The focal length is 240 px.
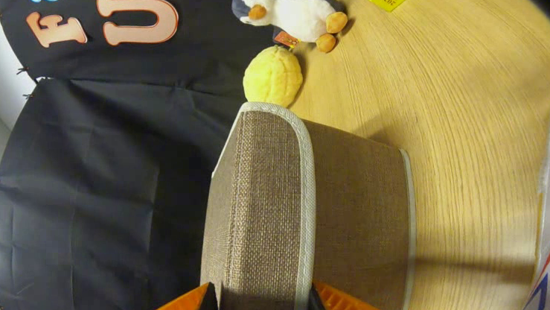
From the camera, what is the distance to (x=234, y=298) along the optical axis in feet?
0.355

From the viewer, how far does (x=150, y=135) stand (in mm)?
990

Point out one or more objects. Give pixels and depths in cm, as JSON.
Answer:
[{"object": "storage box lid", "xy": [260, 235], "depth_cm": 12.4}, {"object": "matching box", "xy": [368, 220], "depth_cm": 18.3}]

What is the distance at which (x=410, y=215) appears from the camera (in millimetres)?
210

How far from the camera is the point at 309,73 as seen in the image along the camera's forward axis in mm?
513

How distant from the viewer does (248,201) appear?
131 millimetres

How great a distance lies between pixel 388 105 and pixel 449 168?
13.1 cm

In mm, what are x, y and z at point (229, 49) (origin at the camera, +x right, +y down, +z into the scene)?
(-157, -453, 820)

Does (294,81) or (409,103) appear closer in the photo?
(409,103)

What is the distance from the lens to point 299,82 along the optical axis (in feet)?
1.679

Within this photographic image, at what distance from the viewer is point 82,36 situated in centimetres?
62.9

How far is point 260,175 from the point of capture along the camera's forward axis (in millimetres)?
138

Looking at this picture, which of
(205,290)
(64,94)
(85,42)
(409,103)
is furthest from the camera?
(64,94)

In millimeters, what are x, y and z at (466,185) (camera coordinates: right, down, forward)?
(173, 24, 168)

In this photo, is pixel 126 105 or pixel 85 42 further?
pixel 126 105

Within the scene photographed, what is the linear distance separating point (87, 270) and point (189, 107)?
0.957m

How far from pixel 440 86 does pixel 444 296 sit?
24.0 cm

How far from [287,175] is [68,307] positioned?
1.288 metres
